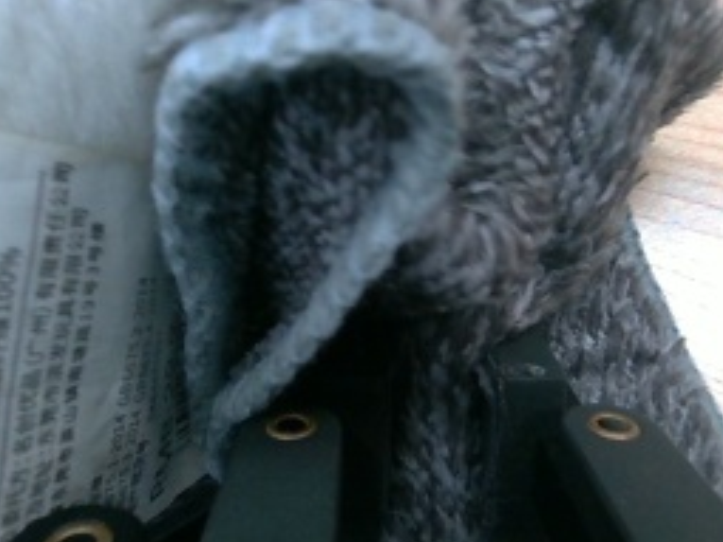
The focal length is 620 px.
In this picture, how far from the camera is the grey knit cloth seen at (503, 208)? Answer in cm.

8.1 cm

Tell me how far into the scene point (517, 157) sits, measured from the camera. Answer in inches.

3.2 in

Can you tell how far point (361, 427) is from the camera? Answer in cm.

7.6 cm

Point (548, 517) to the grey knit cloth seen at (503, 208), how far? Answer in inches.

1.5 in

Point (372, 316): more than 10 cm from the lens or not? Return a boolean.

false

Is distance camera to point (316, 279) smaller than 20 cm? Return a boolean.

true

